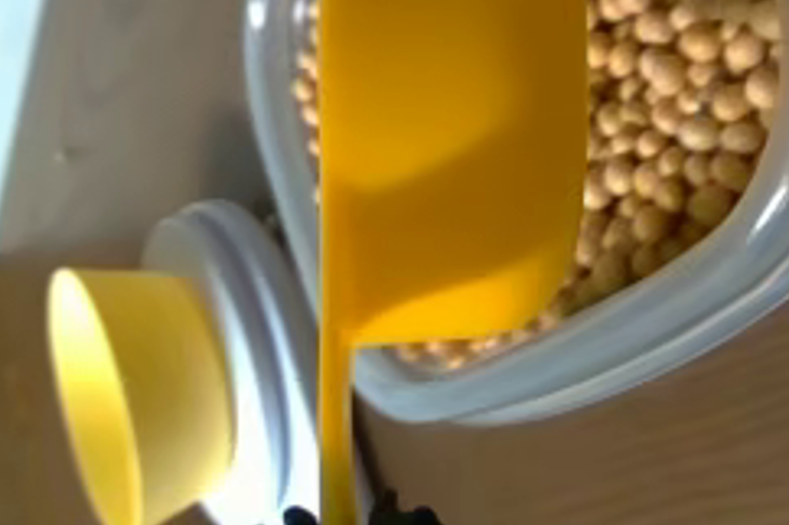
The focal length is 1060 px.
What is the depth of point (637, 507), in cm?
27.3
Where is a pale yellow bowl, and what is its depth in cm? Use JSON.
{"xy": [128, 324], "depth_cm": 41.4}
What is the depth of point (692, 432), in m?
0.251
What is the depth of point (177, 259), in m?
0.455
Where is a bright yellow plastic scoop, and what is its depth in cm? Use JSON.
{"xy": [454, 89], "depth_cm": 10.8}
